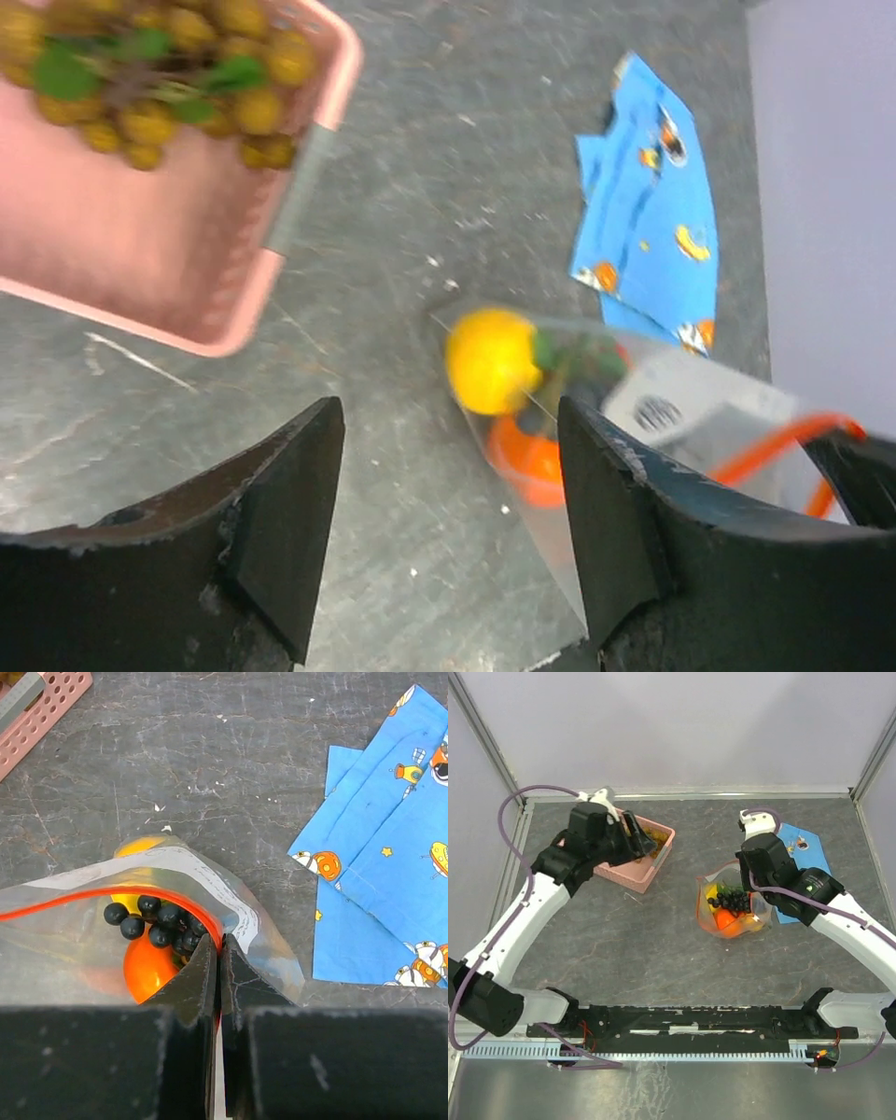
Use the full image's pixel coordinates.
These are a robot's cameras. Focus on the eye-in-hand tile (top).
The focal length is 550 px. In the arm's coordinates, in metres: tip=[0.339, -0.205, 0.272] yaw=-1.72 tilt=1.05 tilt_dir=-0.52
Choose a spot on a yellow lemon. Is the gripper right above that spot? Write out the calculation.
Yellow lemon: at (492, 360)
Spot straight below the gripper: (245, 385)
Error right in the image ~ 0.147 m
Error up in the image ~ 0.016 m
Image right, in the arm's axes = (cos(yaw), sin(yaw)) = (cos(-1.72), sin(-1.72)) = (-0.149, -0.989)
Image up, in the arm's axes = (-sin(yaw), cos(yaw)) = (0.989, -0.149)
Move = error right * image right + error up * image up = 0.147 * (-0.149, -0.989) + 0.016 * (0.989, -0.149) = (-0.006, -0.148) m
New position = tip + move = (0.339, -0.205) + (-0.006, -0.148) = (0.333, -0.353) m
Length of the move = sqrt((-0.006)**2 + (-0.148)**2) = 0.148 m
Lined up (within 0.02 m)? 0.148 >= 0.02, so no
